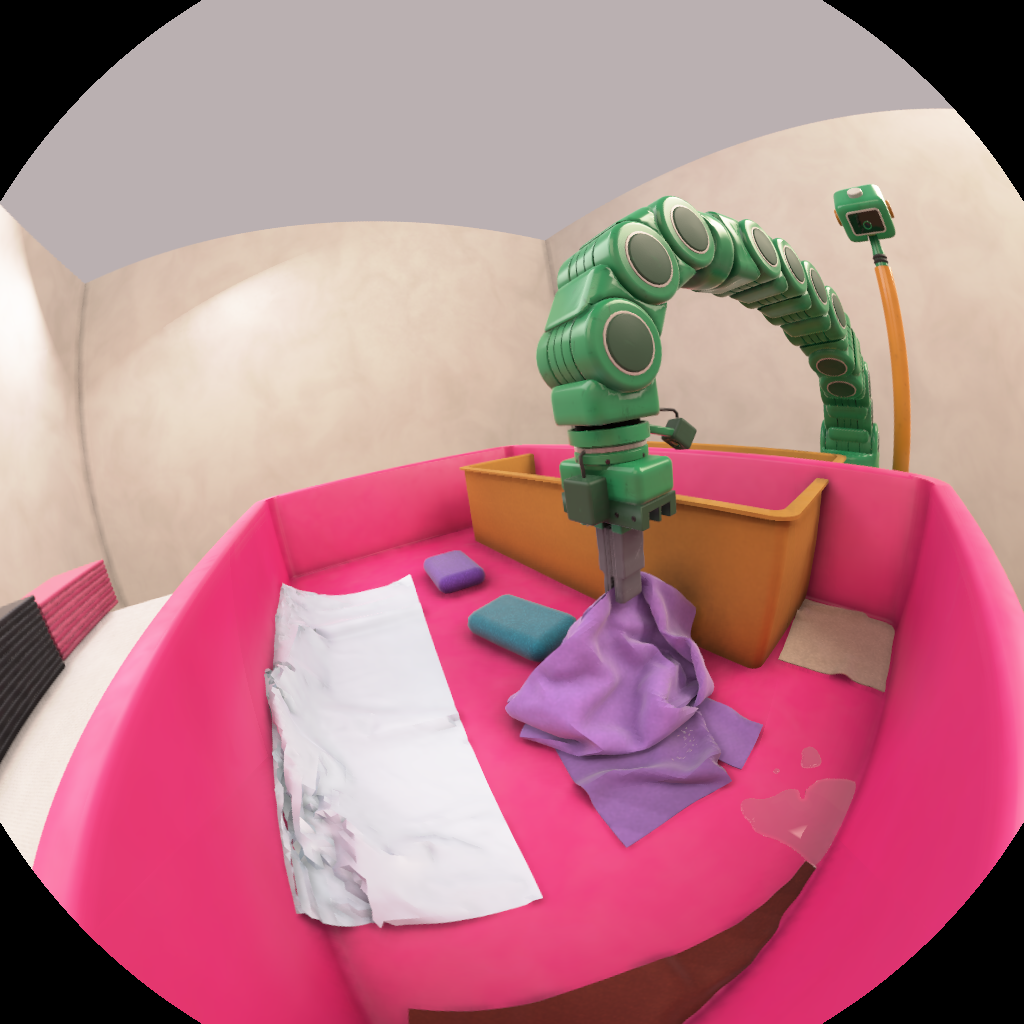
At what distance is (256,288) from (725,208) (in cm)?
292.5

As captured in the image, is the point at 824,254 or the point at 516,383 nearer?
the point at 824,254

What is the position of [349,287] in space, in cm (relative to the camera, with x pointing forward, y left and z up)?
(192.4, 108.9, 150.5)

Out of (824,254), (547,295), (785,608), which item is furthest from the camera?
(547,295)

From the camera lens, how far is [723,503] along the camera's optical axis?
0.323 meters

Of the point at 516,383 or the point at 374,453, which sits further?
the point at 516,383

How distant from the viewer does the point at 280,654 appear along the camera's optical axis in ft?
1.226

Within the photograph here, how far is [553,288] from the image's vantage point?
2.749m

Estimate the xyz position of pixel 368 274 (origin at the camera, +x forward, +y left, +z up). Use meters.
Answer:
(1.967, 0.984, 1.629)

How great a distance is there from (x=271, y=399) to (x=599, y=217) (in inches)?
105.75

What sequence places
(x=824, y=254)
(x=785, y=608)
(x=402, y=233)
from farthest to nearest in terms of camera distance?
(x=402, y=233) → (x=824, y=254) → (x=785, y=608)

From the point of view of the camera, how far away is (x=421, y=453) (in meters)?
2.422

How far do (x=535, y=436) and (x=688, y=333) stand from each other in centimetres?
145.5

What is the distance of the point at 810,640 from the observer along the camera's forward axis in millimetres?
321

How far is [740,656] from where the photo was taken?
1.074ft

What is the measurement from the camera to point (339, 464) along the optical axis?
213.3cm

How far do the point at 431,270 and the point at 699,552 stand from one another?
269.8 centimetres

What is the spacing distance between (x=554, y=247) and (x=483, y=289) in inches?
33.52

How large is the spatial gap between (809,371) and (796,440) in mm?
387

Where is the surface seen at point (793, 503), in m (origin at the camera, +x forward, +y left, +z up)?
(0.289, -0.286, 0.009)

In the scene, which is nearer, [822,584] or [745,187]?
[822,584]

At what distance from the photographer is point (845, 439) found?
0.557 metres

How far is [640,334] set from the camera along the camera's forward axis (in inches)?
9.04
